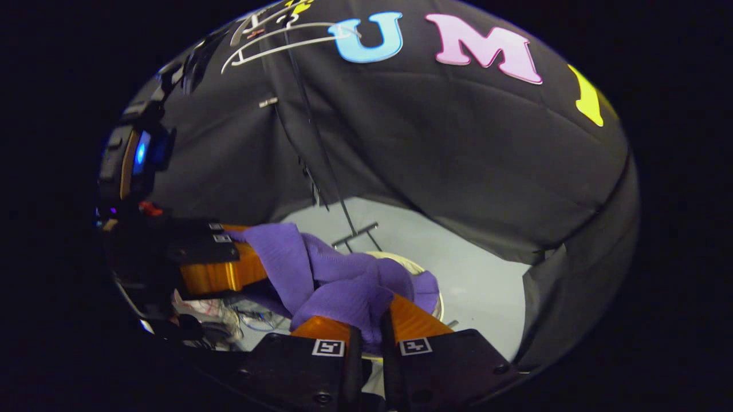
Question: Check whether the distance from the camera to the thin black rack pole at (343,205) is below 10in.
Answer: no

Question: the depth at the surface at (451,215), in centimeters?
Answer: 92.9cm

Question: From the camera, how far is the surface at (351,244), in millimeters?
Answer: 1089mm

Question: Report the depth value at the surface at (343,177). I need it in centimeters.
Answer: 111.1cm

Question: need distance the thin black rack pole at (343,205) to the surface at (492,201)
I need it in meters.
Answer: 0.690m

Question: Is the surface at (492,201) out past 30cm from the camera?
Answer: yes

